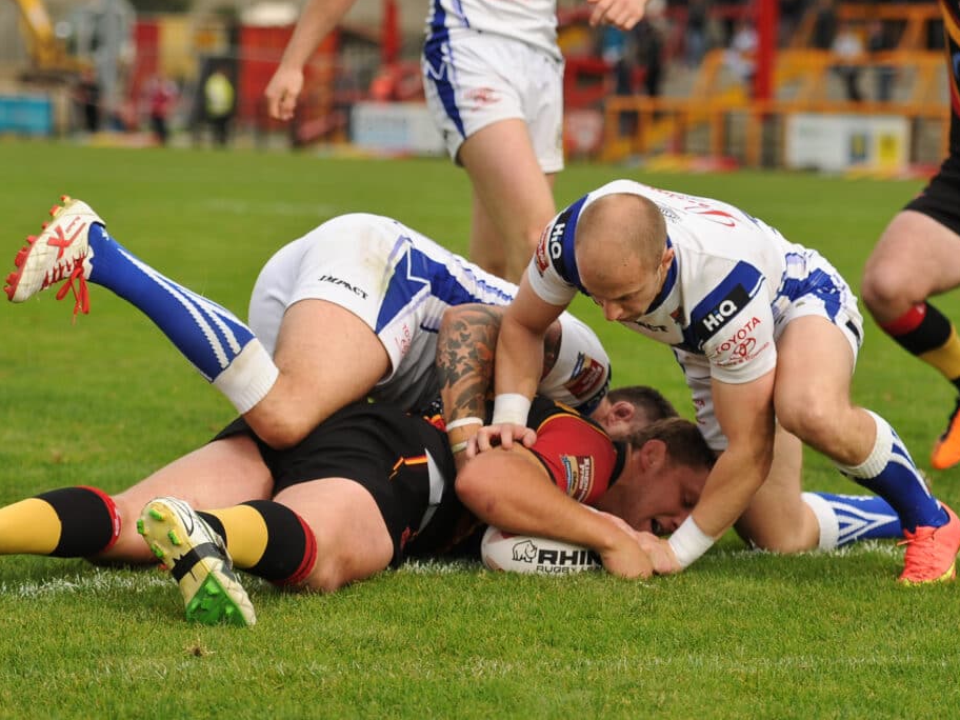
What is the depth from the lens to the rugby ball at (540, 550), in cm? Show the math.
Edges: (481, 545), (600, 568)
Physical size across the view ~ 33.7 cm
Size in the image = sqrt((600 - 481)**2 + (568 - 545)**2) = 121 px
Focal length ~ 3500 px
Depth = focal length * physical size / size in the image = 3500 * 33.7 / 121 = 974.8 cm
